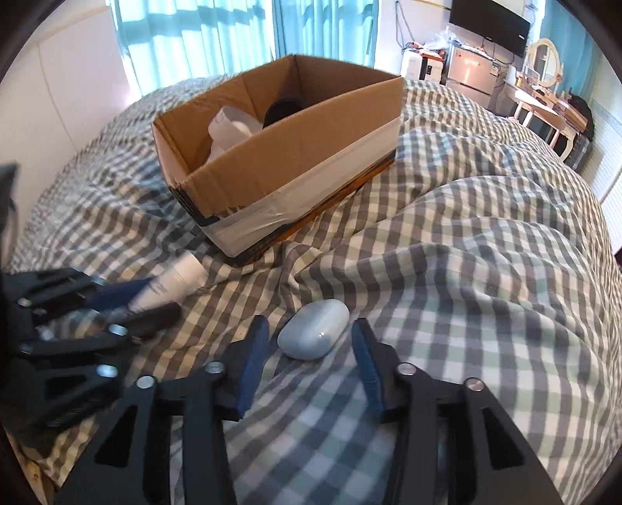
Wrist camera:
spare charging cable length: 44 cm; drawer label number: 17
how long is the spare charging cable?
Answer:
the spare charging cable is 44 cm long.
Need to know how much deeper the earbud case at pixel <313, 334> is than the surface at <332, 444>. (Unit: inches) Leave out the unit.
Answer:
2.4
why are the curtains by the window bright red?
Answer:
they aren't red, the curtains are a light blue-teal.
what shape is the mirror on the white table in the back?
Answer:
it's oval.
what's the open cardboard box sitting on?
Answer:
it's sitting on the checkered fabric covering the bed.
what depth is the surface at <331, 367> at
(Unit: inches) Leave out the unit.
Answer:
5.0
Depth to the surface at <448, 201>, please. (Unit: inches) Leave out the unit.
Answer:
7.3
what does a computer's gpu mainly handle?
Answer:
graphics and parallel calculations
